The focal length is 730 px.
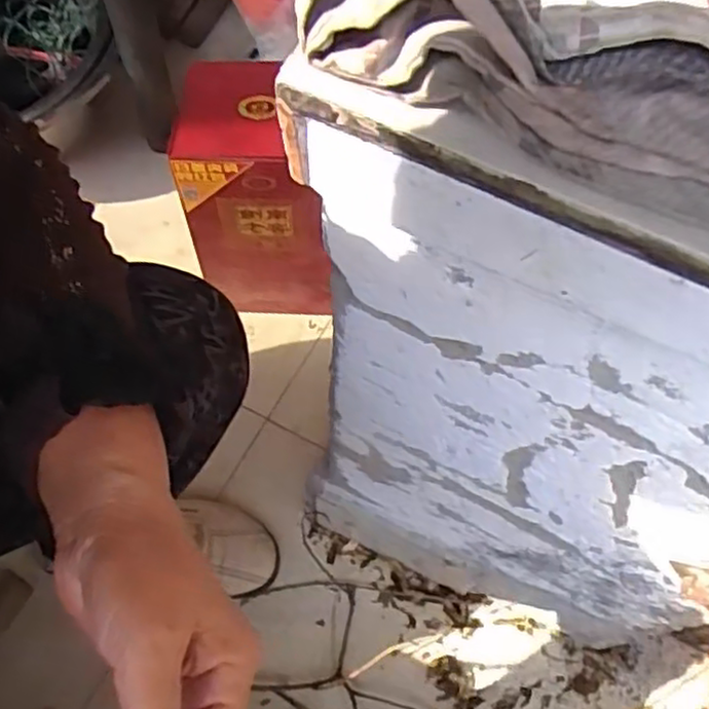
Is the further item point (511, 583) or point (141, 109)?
point (141, 109)

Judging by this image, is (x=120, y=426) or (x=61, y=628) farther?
(x=61, y=628)

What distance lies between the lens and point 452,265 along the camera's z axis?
28.8 cm

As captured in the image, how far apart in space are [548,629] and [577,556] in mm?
268

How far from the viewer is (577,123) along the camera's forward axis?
0.207 meters

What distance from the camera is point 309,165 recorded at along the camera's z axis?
0.267m

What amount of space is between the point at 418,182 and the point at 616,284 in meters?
0.073

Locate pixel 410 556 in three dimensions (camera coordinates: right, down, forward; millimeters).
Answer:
(55, 199, 716)

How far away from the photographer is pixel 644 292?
0.235m

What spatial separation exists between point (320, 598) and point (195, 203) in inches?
16.35

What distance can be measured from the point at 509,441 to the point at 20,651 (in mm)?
577

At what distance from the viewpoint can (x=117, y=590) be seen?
252 mm

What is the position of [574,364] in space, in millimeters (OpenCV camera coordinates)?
(93, 4, 305)

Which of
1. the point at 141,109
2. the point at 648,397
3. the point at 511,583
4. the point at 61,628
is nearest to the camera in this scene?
the point at 648,397

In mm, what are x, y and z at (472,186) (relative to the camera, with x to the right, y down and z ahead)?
(38, -54, 232)

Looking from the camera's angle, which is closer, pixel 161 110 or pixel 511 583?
pixel 511 583

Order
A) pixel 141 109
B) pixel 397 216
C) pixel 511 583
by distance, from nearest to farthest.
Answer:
pixel 397 216
pixel 511 583
pixel 141 109

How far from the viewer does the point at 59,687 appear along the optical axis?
70.9 centimetres

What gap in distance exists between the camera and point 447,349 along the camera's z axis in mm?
348

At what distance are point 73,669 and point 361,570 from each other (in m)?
0.299

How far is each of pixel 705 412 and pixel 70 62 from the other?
1.001m

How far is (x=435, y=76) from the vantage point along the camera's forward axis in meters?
0.215

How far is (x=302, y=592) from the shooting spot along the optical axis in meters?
0.745
